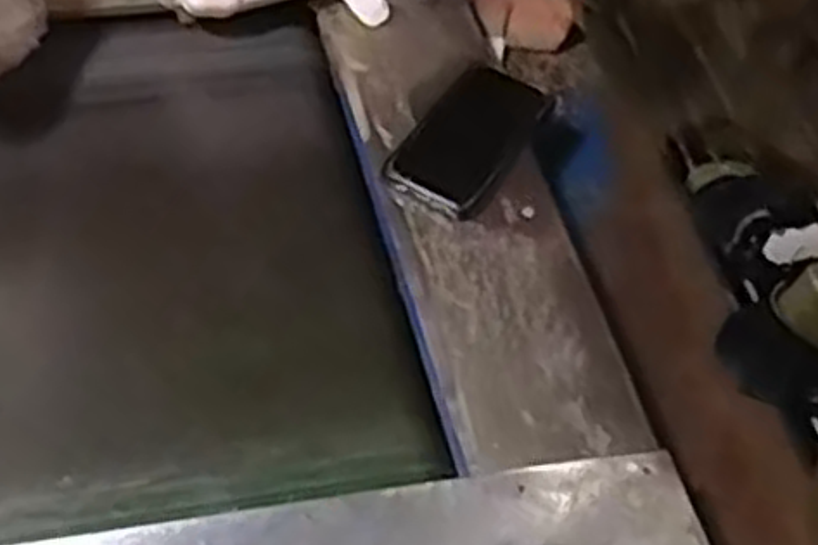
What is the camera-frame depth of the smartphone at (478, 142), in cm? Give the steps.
Opposite edges: (511, 74), (422, 202)
True size parallel to the image plane ≈ 11.7 cm
Size in the image = √((511 - 422)² + (202 - 74)²) = 156 px
Focal length ≈ 1060 px
Distance from the camera = focal length × true size / size in the image = 1060 × 11.7 / 156 = 79.5 cm
